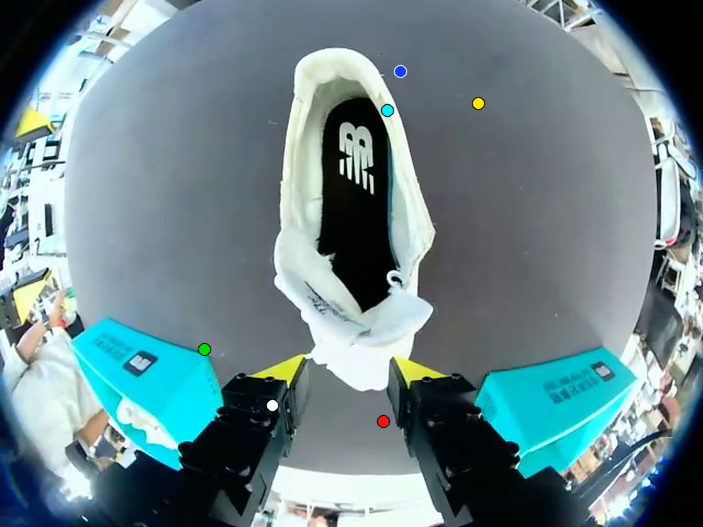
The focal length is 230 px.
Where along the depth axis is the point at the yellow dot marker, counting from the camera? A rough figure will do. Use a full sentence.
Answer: From where the picture was taken, the point at the yellow dot marker is about 174 millimetres away.
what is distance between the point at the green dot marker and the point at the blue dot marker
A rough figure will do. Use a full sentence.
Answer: The distance from the point at the green dot marker to the point at the blue dot marker is 437 millimetres.
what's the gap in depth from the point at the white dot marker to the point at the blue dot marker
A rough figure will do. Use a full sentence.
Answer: In this image, the point at the blue dot marker is behind the point at the white dot marker by roughly 106 millimetres.
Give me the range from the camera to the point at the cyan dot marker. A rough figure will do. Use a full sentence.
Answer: The camera sees the point at the cyan dot marker at a depth of 114 millimetres.
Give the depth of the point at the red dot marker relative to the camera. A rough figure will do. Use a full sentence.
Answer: In this image, the depth of the point at the red dot marker is roughly 297 millimetres.
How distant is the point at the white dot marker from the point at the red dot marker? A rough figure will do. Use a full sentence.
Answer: From the point at the red dot marker to the point at the white dot marker it is 305 millimetres.
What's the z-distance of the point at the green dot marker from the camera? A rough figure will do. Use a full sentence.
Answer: As far as I can tell, the point at the green dot marker is 284 millimetres from the camera.
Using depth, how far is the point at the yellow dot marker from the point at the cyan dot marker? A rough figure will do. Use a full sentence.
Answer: The distance separating the point at the yellow dot marker and the point at the cyan dot marker is roughly 156 millimetres.
